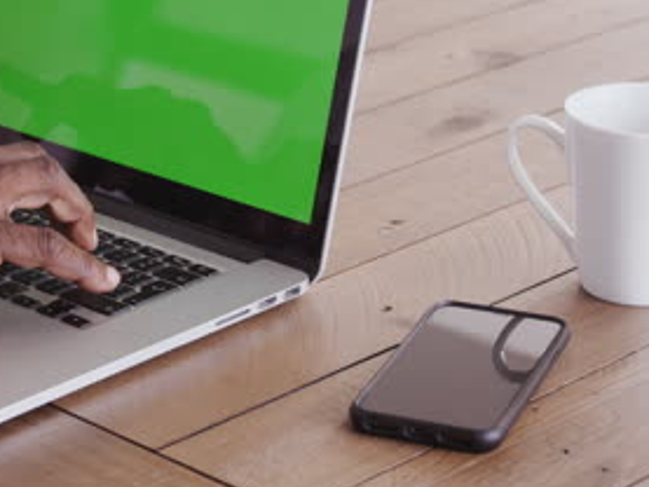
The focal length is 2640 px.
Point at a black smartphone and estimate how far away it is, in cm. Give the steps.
Position in the image: (460, 378)
Endpoints: (354, 427), (565, 326)
Size in pixels = sqrt((565 - 354)^2 + (427 - 326)^2) = 234 px
Actual size: about 14.0 cm
Depth = focal length * actual size / size in pixels = 2640 * 14.0 / 234 = 157.9 cm
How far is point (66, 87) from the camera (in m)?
1.87
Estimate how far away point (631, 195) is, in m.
1.66
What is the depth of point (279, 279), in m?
1.72
